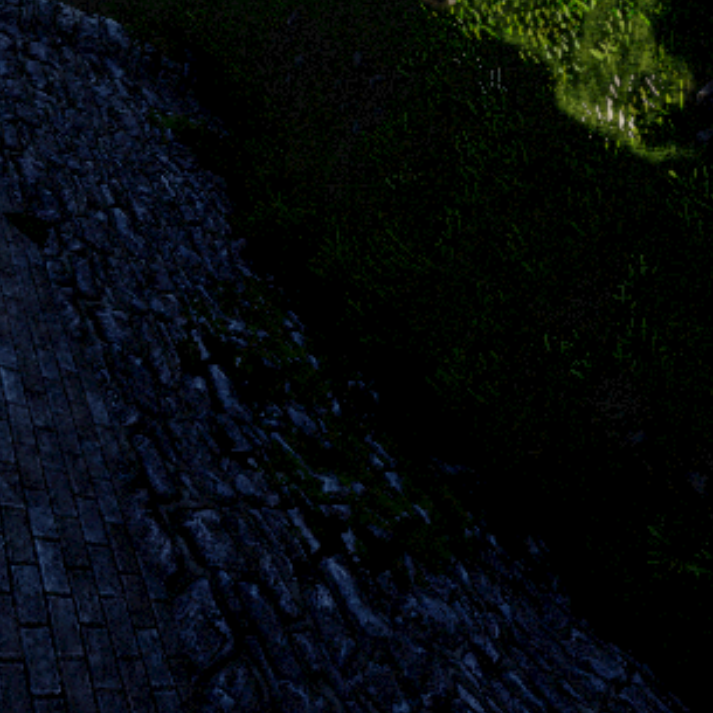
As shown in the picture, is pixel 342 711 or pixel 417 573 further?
pixel 417 573

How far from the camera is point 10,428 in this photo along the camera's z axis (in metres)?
5.19

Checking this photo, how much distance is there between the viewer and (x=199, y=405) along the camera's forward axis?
275 inches

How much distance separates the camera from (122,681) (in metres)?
4.48

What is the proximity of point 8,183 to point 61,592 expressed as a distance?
16.3ft

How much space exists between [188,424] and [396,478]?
2198 millimetres

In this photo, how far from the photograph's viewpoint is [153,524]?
546 cm

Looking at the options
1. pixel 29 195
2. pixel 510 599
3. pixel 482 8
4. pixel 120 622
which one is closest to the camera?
pixel 120 622

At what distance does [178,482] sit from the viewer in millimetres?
6027

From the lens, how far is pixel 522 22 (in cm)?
1055

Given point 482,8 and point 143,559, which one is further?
point 482,8

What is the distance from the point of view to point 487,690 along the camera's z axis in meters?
6.26

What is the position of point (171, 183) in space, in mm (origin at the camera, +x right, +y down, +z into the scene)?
(-2650, -2501, 10331)

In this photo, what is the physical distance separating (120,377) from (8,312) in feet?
3.51

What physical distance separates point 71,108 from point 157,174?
5.32 ft

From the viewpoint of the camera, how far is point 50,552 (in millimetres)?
4712

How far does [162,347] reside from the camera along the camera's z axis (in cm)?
731

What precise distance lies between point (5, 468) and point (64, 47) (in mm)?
9634

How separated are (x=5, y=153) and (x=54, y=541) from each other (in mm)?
5352

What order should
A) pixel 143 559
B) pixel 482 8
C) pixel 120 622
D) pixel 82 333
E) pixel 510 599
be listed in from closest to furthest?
1. pixel 120 622
2. pixel 143 559
3. pixel 82 333
4. pixel 510 599
5. pixel 482 8

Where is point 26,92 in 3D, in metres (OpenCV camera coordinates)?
(-4.63, -3.70, 9.83)

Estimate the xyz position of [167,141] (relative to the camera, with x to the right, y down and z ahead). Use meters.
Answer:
(-3.11, -3.54, 11.70)

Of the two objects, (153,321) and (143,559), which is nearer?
(143,559)
